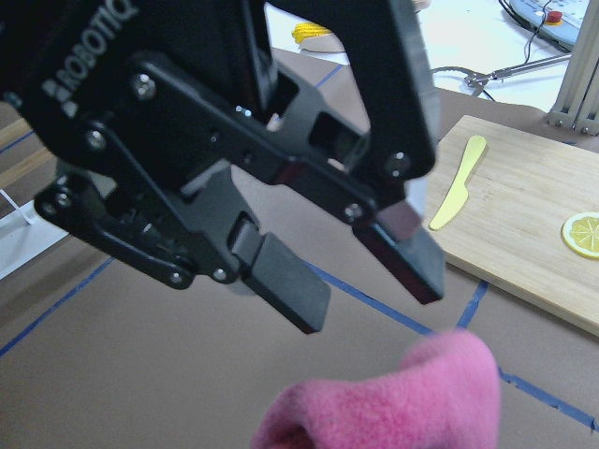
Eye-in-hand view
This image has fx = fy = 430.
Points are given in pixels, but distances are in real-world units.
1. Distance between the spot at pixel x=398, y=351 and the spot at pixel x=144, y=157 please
Approximately 34.9 centimetres.
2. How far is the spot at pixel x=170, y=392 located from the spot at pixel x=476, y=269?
Approximately 33.6 centimetres.
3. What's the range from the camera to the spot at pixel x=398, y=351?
Approximately 42.0 centimetres.
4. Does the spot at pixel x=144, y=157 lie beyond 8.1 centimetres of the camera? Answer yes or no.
Yes.
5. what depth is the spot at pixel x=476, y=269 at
Approximately 45.6 centimetres.
